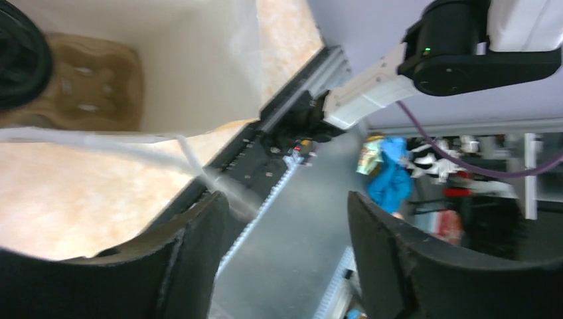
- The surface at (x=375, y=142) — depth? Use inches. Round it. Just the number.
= 36
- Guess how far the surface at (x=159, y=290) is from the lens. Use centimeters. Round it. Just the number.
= 8
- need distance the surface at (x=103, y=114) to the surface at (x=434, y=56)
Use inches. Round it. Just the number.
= 15
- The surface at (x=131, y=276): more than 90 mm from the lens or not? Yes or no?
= no
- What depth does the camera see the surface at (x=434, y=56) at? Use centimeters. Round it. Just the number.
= 30
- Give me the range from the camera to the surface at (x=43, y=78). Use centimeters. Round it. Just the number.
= 23
